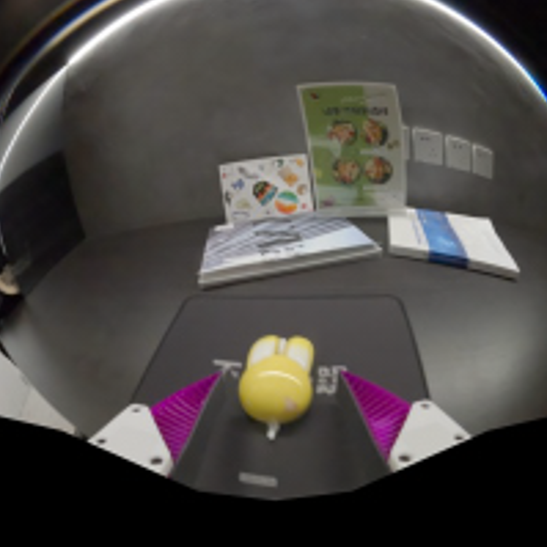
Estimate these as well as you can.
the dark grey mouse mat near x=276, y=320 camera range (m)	0.284
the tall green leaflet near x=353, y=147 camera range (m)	0.435
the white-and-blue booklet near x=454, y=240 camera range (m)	0.366
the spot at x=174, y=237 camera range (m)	0.557
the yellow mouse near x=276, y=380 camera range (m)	0.170
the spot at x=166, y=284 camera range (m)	0.382
